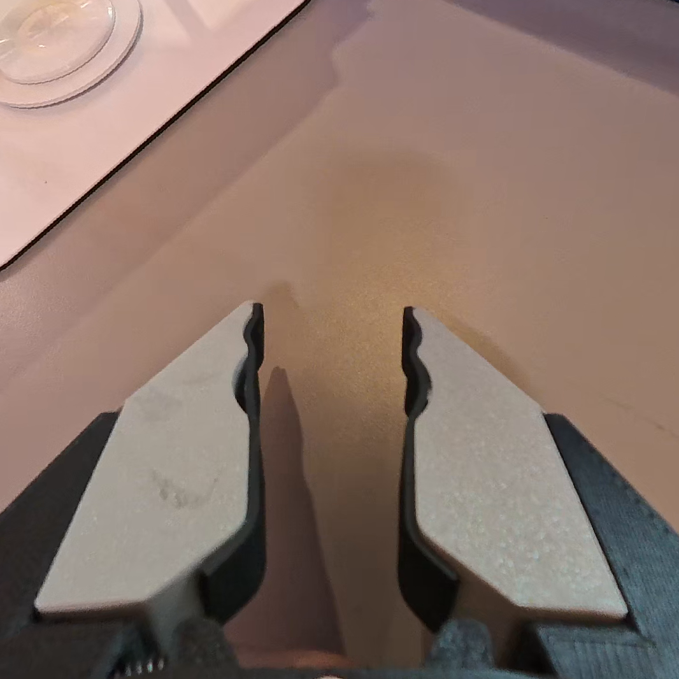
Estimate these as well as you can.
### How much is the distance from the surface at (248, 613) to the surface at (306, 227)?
13.1 centimeters

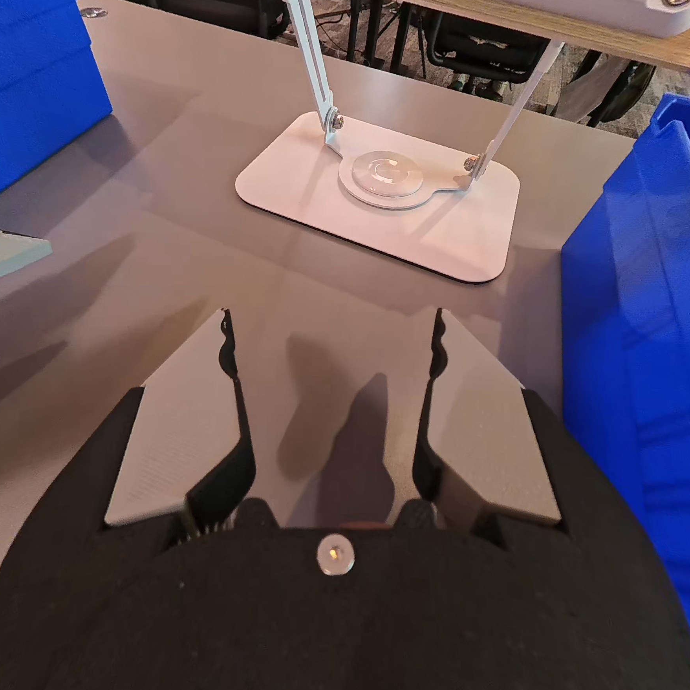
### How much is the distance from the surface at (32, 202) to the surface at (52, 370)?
15.4 centimeters

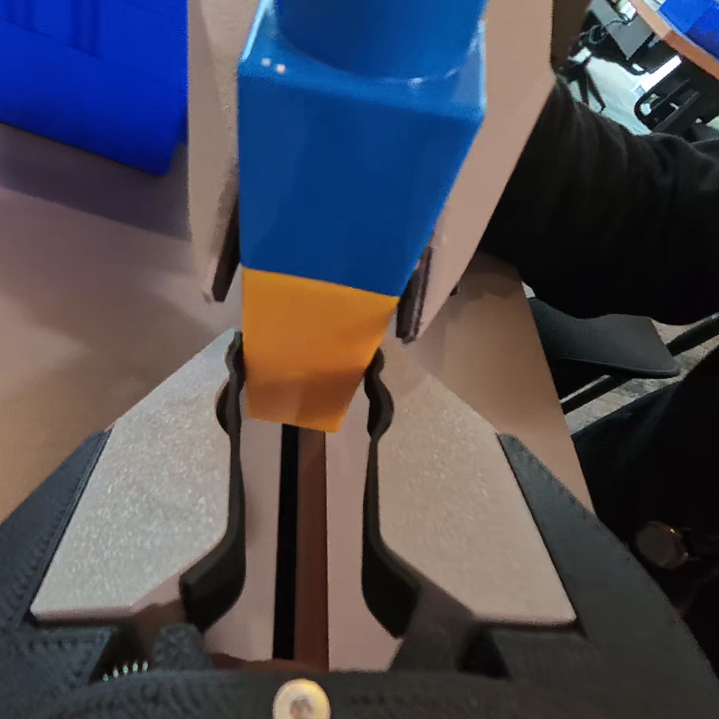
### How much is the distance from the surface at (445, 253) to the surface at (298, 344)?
3.6 centimeters

